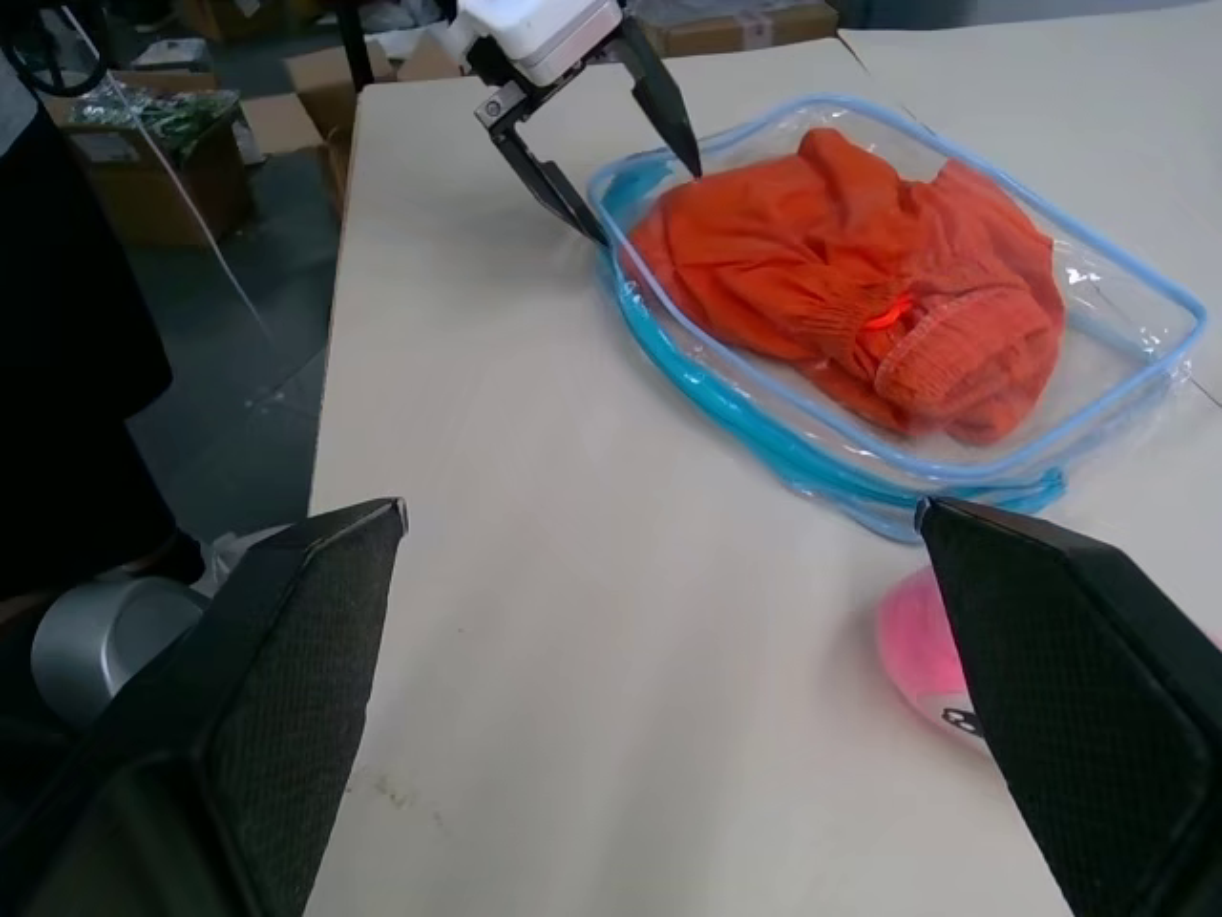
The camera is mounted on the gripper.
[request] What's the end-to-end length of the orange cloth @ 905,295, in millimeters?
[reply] 184 millimeters
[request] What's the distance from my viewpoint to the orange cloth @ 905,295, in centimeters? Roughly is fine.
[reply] 32 centimeters
